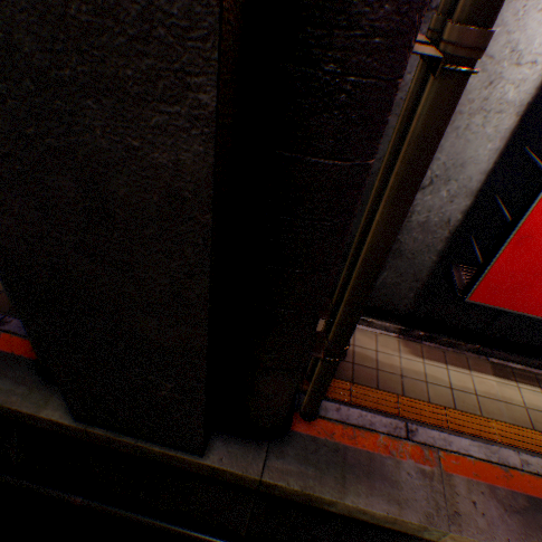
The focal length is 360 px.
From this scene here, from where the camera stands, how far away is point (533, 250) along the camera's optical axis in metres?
3.81

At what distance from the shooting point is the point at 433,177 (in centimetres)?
422

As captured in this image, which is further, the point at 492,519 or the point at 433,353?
the point at 433,353

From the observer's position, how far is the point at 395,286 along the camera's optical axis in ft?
17.2

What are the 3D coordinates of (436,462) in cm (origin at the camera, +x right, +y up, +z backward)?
(193, -225, -412)

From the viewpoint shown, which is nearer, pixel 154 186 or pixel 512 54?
pixel 154 186

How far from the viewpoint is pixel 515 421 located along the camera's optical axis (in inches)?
185

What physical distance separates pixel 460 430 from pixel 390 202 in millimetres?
3561

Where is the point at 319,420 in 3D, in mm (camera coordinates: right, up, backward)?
(583, -1848, -4311)

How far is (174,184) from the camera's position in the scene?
1.81 meters

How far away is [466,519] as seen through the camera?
3.69 m

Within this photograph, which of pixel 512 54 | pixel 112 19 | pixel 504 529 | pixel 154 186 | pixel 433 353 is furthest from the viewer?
pixel 433 353

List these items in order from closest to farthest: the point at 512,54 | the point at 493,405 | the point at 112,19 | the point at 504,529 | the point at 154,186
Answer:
the point at 112,19 → the point at 154,186 → the point at 512,54 → the point at 504,529 → the point at 493,405

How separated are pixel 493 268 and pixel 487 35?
2828 millimetres

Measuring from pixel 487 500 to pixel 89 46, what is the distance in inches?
206

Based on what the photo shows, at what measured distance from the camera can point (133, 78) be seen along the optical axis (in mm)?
1545

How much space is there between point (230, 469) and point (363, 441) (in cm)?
161

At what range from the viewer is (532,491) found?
158 inches

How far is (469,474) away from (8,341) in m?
5.91

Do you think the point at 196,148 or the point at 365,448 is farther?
the point at 365,448

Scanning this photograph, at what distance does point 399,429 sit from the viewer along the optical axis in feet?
14.3

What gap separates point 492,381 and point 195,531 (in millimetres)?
4489

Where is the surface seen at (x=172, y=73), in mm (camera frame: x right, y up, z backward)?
(-406, 805, -1501)
